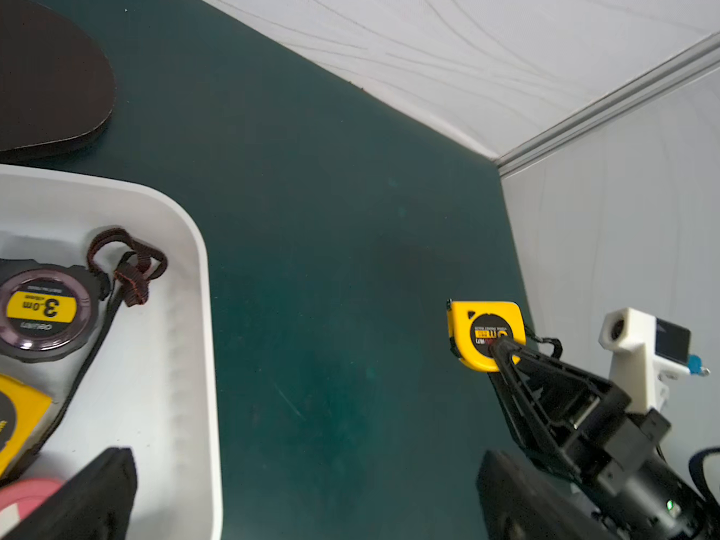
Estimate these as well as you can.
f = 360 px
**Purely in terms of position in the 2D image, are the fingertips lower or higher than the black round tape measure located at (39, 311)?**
Lower.

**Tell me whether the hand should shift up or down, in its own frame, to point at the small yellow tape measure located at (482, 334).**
Down.

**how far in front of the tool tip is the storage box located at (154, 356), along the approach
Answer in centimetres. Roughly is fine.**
16 centimetres.

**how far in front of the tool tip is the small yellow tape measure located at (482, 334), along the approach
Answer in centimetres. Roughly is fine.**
18 centimetres.

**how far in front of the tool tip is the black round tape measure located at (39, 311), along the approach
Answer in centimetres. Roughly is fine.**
12 centimetres.

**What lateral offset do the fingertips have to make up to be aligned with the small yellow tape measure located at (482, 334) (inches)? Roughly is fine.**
6 inches right.

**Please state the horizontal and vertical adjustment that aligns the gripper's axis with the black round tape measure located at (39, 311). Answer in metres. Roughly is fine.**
0.16 metres left, 0.03 metres down.

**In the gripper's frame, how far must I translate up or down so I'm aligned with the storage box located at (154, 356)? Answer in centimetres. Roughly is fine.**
9 centimetres down.

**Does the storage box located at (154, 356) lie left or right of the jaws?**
Left.

